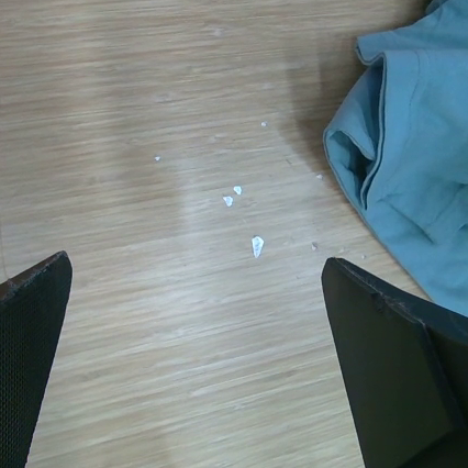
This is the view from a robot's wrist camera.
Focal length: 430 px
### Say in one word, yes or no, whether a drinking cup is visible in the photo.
No

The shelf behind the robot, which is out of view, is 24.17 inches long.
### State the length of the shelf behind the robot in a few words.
24.17 inches

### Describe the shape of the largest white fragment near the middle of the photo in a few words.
A narrow, pointed teardrop

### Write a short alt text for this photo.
Two dark gripper fingers above a wood-grain surface with small pale fragments and a crumpled blue cloth.

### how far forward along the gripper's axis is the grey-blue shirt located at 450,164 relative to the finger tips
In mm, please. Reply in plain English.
About 153 mm.

